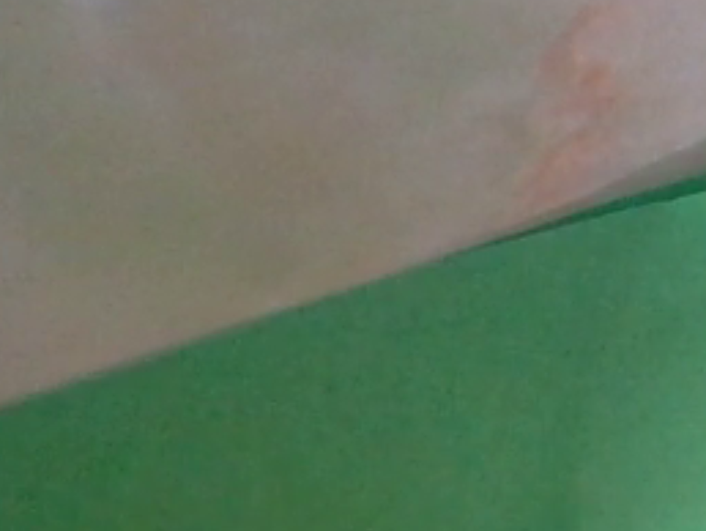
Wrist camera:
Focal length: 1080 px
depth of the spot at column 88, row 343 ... 6.4 cm
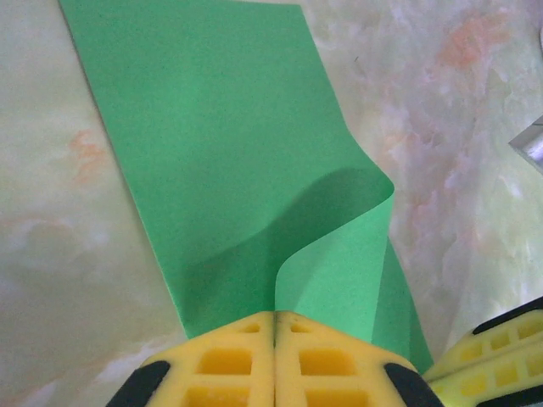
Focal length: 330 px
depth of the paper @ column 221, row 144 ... 11.3 cm
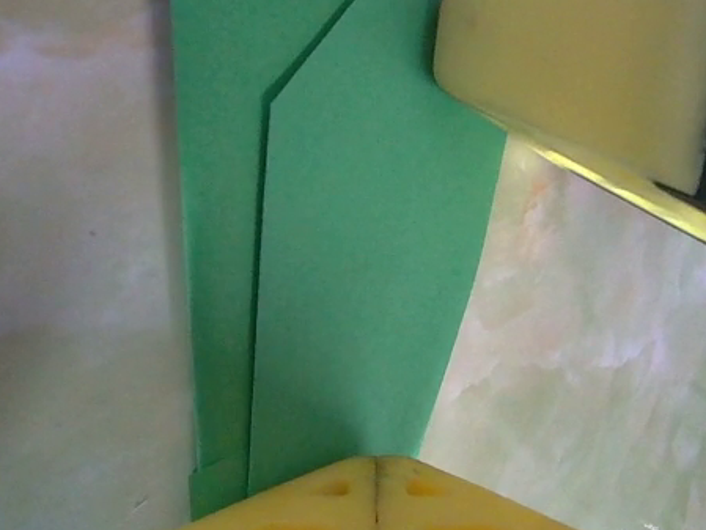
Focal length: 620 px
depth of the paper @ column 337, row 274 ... 8.4 cm
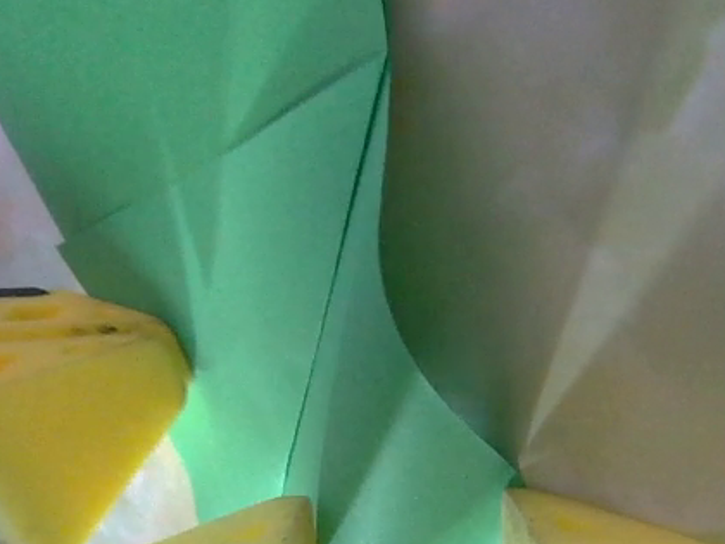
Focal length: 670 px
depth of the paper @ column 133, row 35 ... 10.2 cm
